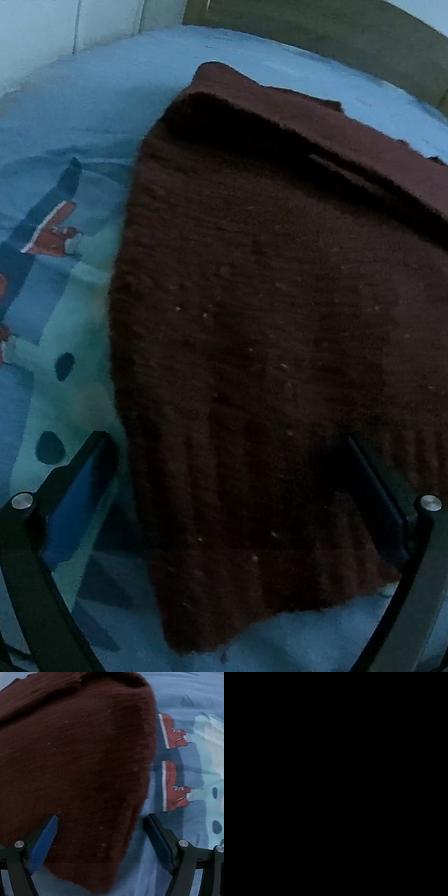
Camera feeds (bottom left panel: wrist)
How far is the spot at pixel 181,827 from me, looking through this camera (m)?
The depth is 0.10 m.

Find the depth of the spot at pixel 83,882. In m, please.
I'd estimate 0.10 m.

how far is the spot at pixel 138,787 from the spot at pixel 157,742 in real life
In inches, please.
About 2 in apart.

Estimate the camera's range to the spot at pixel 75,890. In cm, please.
It's about 11 cm away.

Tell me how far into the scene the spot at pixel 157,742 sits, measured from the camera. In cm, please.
13 cm, roughly.

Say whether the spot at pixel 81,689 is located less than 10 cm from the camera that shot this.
Nope

